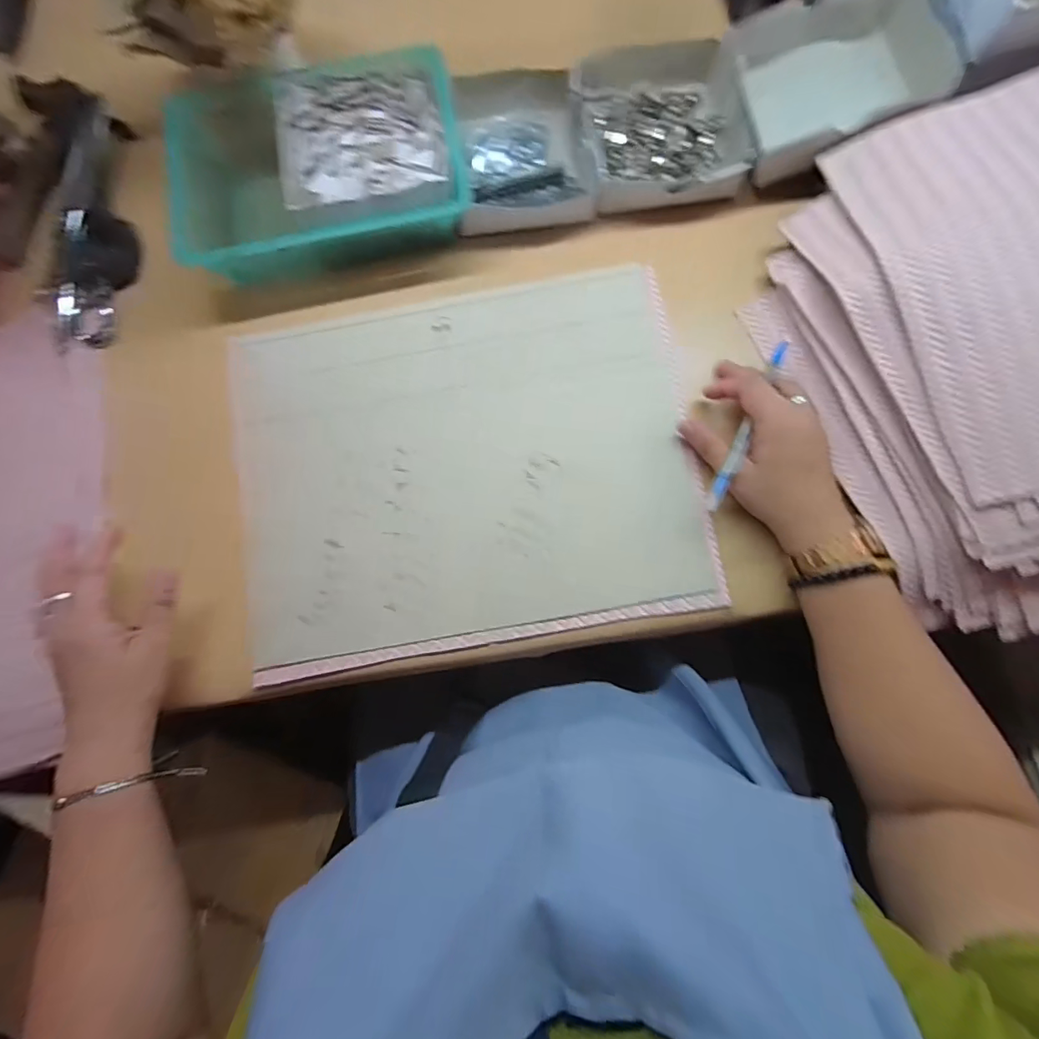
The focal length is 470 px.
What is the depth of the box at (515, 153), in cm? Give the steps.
Edge pixels: (523, 70), (523, 231)
True span across the view ≈ 15.2 cm
Apparent span = 231 − 70 = 161 px
Depth = focal length × true span ÷ apparent span = 470 × 15.2 ÷ 161 = 44.4 cm
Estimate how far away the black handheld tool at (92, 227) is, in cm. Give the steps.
Edge pixels: (102, 101), (77, 343)
True span across the view ≈ 22.9 cm
Apparent span = √((102 − 77)² + (343 − 101)²) = 243 px
Depth = focal length × true span ÷ apparent span = 470 × 22.9 ÷ 243 = 44.3 cm
